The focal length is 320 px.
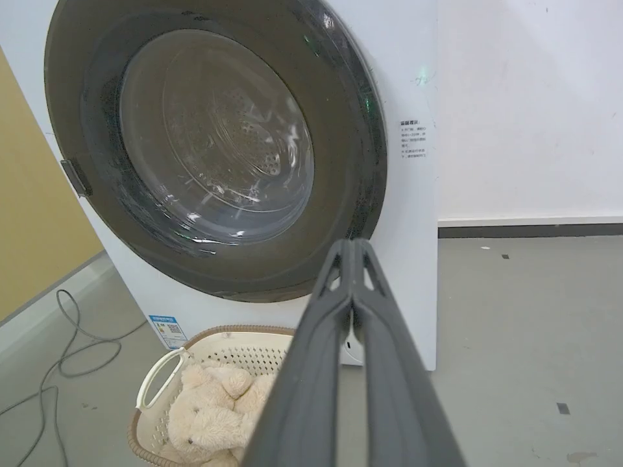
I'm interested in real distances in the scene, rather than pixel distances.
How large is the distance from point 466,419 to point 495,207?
1.983 feet

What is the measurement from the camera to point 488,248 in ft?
2.998

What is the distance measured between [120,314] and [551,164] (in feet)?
4.329

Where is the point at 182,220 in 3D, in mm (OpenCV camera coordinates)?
(-220, -23, 568)

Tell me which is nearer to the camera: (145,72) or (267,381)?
(145,72)

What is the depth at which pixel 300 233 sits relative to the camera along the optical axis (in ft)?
1.589

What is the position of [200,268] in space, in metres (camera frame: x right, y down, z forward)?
(-0.186, 0.060, 0.558)

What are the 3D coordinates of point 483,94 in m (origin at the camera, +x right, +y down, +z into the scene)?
(0.431, -0.351, 0.747)

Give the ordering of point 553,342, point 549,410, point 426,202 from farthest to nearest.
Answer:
point 553,342 > point 549,410 > point 426,202

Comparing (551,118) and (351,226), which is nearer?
(351,226)

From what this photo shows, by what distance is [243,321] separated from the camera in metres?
0.645

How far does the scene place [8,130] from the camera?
3.113ft

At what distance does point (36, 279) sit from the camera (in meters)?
1.037

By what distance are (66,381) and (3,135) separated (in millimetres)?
707

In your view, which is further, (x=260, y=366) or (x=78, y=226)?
(x=78, y=226)

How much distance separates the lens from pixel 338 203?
1.395 feet

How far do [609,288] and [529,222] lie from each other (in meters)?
0.259

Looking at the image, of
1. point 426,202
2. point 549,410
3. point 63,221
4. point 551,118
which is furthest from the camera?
point 63,221

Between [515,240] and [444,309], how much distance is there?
38.6 centimetres

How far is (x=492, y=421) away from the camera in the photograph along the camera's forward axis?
1.677 ft

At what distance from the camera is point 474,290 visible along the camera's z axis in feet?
2.563

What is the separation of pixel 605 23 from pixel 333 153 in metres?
0.752

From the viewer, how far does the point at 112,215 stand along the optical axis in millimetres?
548
